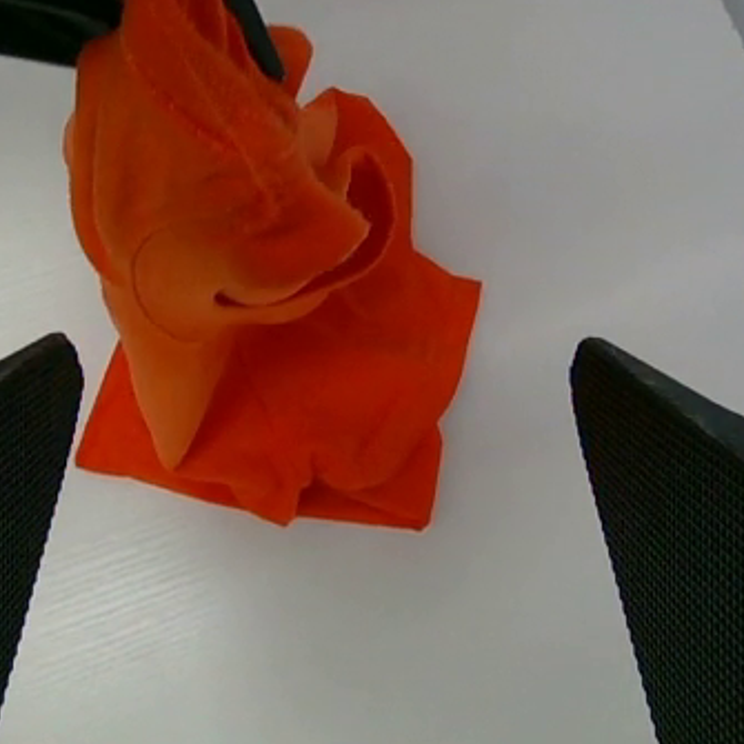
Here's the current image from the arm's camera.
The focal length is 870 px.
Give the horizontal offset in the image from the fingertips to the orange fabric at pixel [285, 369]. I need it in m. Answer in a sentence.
The left-right offset of the orange fabric with respect to the end effector is 0.027 m to the left.
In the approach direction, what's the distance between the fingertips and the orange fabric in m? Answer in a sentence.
Counting only the direction the gripper points, the orange fabric is ahead of the jaw tips by 0.184 m.
